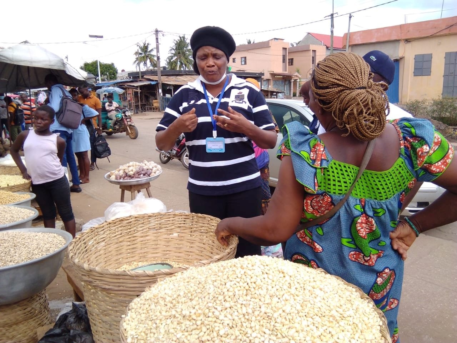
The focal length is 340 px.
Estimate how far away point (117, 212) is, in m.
3.207
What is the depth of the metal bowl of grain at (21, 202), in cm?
314.1
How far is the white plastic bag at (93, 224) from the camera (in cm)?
325.0
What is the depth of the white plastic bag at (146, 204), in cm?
328.1
